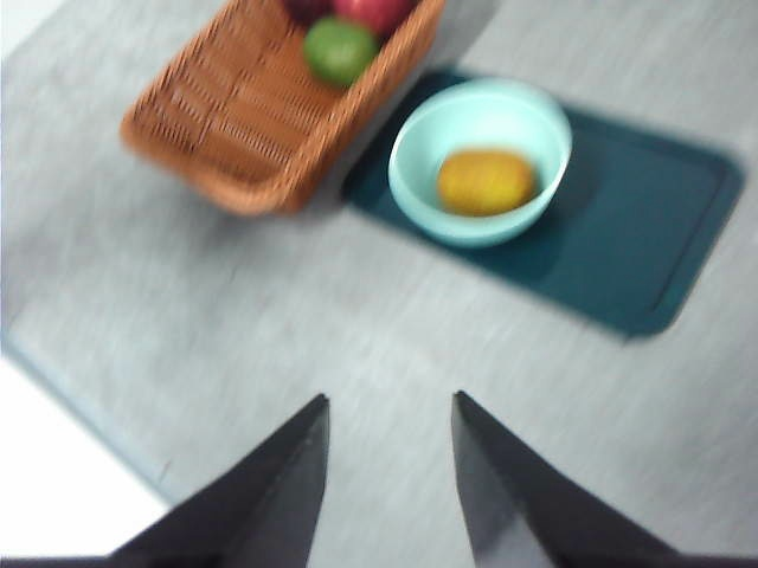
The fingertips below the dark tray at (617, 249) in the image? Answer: Yes.
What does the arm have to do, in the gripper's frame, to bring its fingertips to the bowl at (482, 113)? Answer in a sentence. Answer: The move is 72 mm to the right, 45 mm up and 323 mm forward.
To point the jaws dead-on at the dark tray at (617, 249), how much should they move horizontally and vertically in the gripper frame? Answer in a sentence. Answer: To center the dark tray at (617, 249) on the tool axis, the gripper moves 159 mm to the right and 41 mm down.
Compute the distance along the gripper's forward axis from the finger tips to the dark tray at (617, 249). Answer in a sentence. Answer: The dark tray is 251 mm ahead.
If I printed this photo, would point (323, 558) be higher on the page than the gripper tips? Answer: No.
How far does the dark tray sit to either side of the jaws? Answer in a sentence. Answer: I'd say 159 mm to the right.
